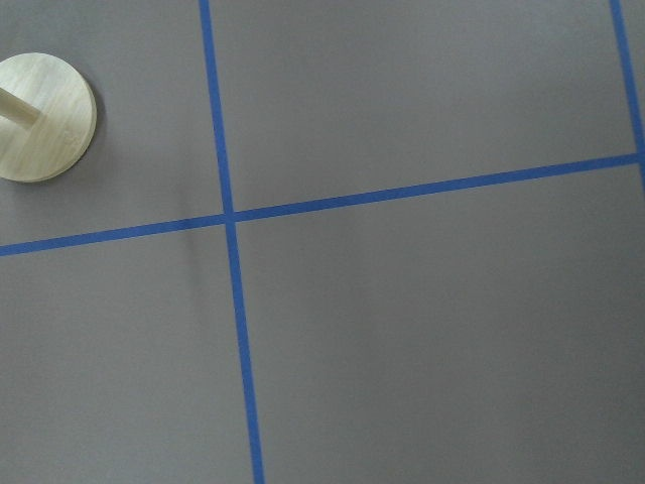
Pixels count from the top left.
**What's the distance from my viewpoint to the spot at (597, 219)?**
~44 centimeters

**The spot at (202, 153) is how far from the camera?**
~46 centimeters

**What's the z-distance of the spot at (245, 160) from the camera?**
~46 centimeters

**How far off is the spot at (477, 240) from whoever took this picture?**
~45 centimeters

